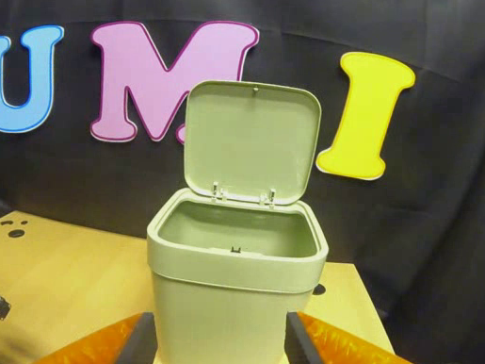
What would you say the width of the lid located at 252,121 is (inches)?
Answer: 7.7 inches
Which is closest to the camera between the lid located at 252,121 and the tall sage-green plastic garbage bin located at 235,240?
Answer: the lid
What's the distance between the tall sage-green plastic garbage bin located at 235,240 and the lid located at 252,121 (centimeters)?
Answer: 23.2 centimeters
